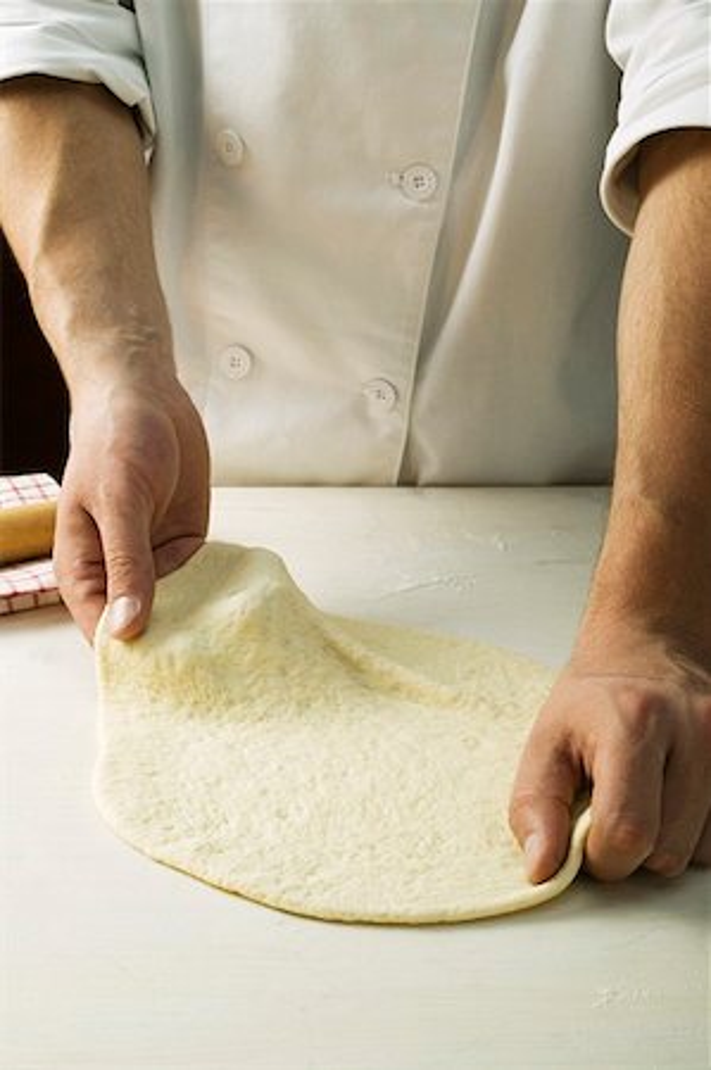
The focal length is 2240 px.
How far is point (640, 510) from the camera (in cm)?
111.0
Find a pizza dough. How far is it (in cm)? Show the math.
Pixel: (315, 752)
Endpoints: (101, 666), (581, 857)
Size in the image = sqrt((581 - 101)^2 + (857 - 666)^2) = 517 px
True size: about 25.0 cm
Depth = focal length * true size / size in the image = 2240 * 25.0 / 517 = 108.3 cm
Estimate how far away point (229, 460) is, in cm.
140.0
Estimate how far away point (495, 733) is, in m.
1.10
